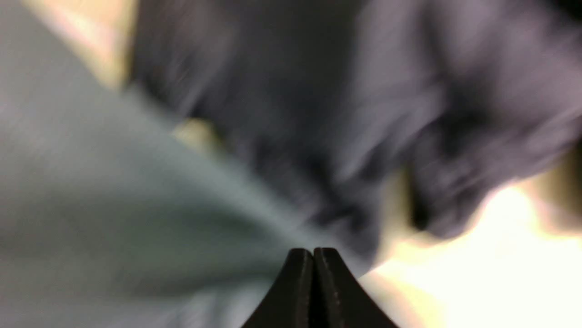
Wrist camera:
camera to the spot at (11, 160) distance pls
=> 129 mm.
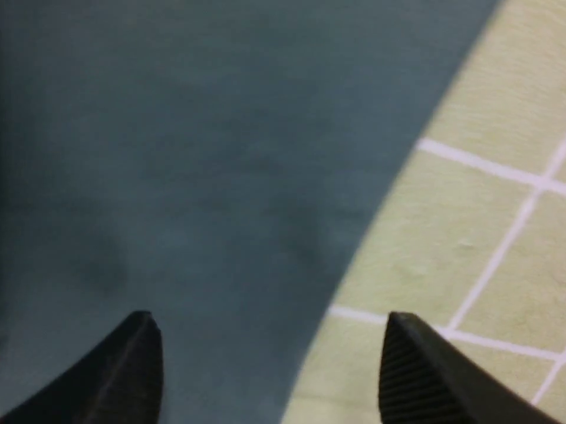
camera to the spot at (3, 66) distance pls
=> 109 mm.
